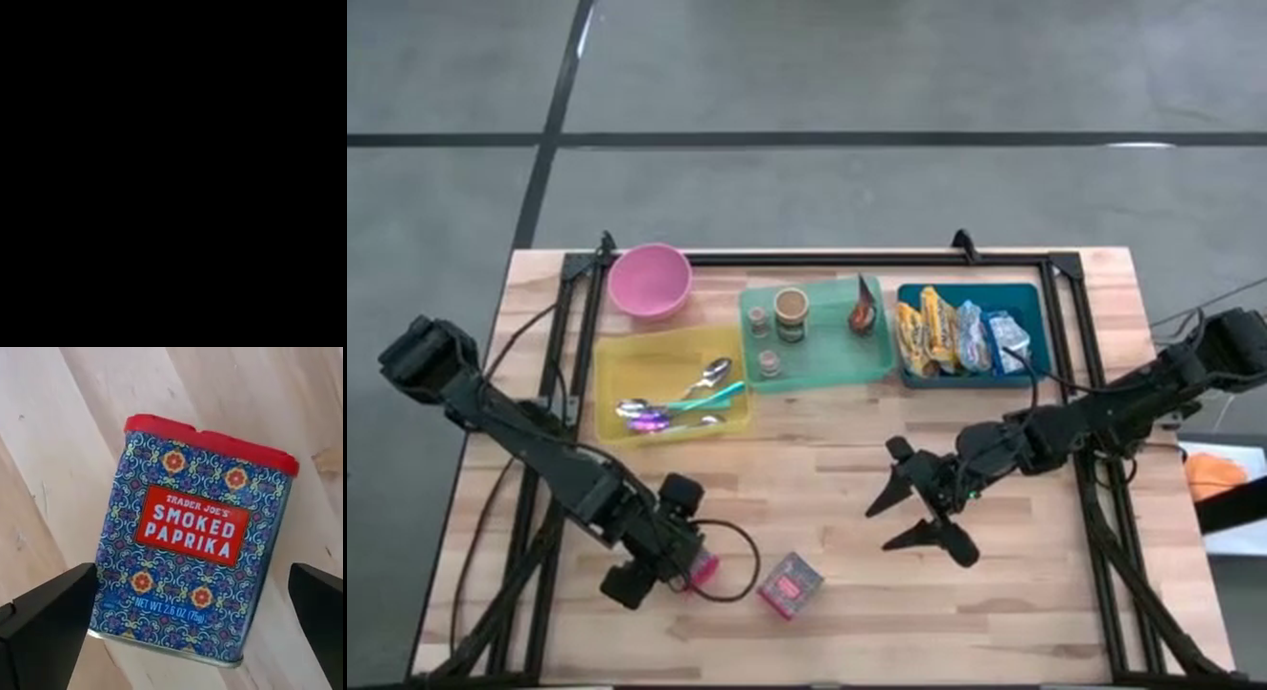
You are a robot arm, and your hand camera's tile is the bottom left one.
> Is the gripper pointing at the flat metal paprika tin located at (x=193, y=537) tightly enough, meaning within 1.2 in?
Yes
